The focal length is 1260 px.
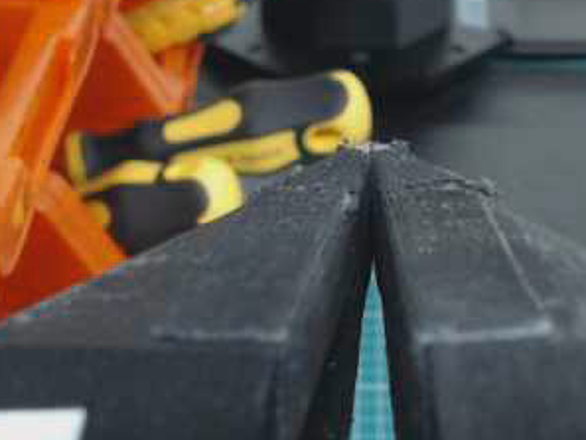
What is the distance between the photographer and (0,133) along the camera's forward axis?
257 millimetres

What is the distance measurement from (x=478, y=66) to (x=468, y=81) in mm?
12

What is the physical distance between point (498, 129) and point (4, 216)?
1.733 ft

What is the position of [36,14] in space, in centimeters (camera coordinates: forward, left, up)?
(30.2, 6.1, 4.9)

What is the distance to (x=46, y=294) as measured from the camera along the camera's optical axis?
36.3 centimetres

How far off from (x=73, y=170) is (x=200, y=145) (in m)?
0.040

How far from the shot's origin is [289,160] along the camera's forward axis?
402mm

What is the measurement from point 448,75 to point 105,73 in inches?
14.13

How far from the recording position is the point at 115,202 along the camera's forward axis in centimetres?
37.3

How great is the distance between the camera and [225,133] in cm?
39.9

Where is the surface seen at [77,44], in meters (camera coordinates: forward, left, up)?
(0.301, 0.051, 0.042)

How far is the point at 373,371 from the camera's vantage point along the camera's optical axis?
55.5 cm

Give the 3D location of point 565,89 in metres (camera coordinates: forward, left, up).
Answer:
(0.773, -0.170, 0.081)

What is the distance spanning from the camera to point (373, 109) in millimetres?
753

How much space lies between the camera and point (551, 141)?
28.49 inches

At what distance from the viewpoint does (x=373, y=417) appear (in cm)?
53.0
